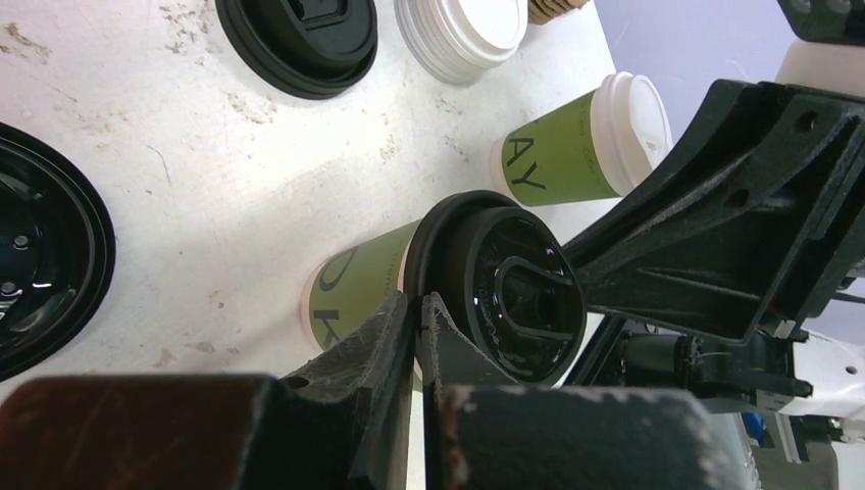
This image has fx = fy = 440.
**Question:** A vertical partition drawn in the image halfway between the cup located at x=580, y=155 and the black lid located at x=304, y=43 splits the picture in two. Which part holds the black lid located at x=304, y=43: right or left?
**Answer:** Left

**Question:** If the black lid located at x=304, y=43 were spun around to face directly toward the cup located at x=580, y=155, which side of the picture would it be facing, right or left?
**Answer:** Right

